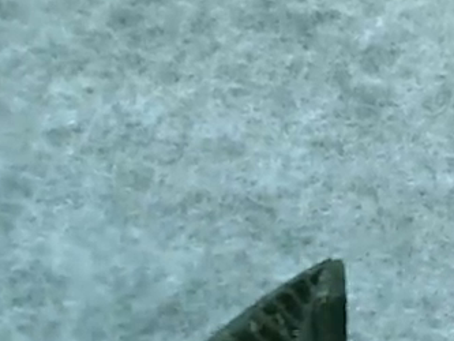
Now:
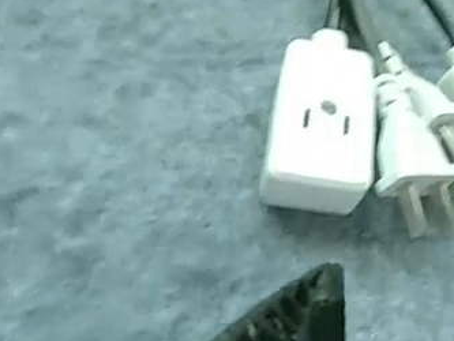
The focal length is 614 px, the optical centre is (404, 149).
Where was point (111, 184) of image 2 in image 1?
[407, 26]
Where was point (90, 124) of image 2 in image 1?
out of view
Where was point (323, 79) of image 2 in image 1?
out of view
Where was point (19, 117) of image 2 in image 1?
out of view
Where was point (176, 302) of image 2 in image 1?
out of view
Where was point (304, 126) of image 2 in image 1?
out of view
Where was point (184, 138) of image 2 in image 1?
out of view
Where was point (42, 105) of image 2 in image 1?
out of view
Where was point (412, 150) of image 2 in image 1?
out of view
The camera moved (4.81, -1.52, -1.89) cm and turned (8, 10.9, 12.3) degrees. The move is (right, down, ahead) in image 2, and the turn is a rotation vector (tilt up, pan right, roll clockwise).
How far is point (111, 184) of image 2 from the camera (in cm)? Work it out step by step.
Same point in image 1: (407, 26)
Lens distortion: small
Without the rotation = (407, 26) rotated by (-8, -10.9, -12.3) degrees = (273, 126)
Shift in x = 273 − 111 = 162 px
Pixels from centre = 273 − 404 = -131 px
Depth = (focal length × move right − pixels from centre × move ahead) ÷ shift = (614 × 4.81 − (-131) × (-1.89)) ÷ 162 = (2953.34 − 247.59) ÷ 162 = 2705.75 ÷ 162 = 16.7 cm
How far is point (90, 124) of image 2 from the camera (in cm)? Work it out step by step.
Same point in image 1: out of view, so can't triangulate
Depth by eye ≈ 17.4 cm
